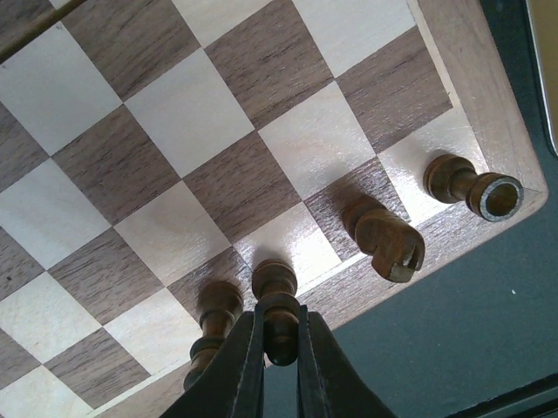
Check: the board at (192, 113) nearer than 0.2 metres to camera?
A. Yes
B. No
A
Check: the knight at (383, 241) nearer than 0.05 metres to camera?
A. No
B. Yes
A
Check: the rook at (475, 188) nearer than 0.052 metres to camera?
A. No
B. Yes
A
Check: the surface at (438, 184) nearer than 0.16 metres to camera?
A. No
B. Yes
B
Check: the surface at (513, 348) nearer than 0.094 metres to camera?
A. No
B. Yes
A
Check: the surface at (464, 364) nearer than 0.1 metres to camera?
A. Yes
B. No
B
